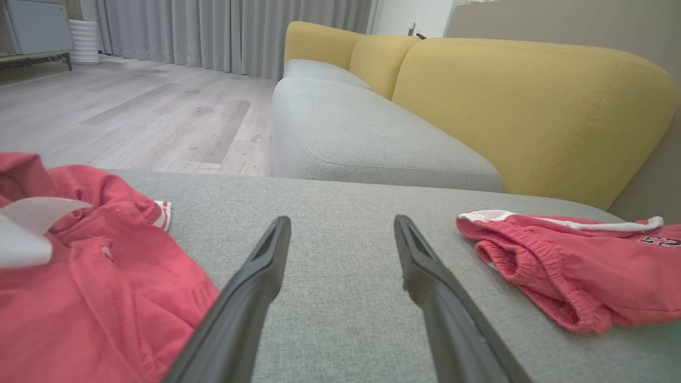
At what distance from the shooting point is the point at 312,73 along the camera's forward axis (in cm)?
169.7

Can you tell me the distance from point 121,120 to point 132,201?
1.572 m

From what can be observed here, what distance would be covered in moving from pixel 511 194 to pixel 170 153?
1258 millimetres

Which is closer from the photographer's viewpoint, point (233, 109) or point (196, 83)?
point (233, 109)

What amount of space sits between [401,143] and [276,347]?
57.0 centimetres

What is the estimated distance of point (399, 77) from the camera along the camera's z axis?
57.97 inches

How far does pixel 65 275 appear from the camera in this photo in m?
0.132

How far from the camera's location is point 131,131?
4.045 feet

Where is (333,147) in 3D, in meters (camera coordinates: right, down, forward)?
(-0.016, -0.124, 0.570)

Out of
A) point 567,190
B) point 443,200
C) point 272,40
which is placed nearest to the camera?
point 443,200

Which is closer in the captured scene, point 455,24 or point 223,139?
point 223,139

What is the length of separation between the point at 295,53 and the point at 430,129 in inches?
85.83

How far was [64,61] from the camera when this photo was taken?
2049mm

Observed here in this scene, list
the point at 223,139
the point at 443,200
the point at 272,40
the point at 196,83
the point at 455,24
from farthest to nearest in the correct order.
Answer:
the point at 272,40, the point at 196,83, the point at 455,24, the point at 223,139, the point at 443,200

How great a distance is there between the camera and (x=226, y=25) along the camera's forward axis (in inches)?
112.99

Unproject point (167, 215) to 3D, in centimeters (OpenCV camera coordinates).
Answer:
(-15.2, 1.0, 22.4)

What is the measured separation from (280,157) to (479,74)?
72.3 centimetres

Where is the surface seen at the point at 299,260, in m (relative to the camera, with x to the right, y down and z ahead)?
(-0.034, 0.047, 0.212)

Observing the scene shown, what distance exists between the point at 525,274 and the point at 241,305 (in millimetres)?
230

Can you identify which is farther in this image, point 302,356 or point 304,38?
point 304,38

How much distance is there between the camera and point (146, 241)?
0.590ft

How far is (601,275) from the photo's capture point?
0.632 ft

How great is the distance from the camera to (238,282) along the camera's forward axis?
73 mm
